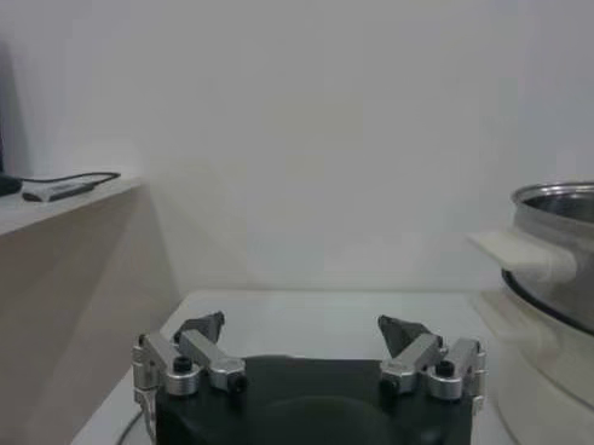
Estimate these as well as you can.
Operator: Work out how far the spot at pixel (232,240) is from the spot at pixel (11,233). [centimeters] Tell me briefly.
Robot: They're about 42.4 cm apart.
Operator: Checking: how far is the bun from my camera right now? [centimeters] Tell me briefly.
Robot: I don't see a bun.
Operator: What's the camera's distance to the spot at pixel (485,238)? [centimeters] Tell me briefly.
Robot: Maybe 33.3 cm.
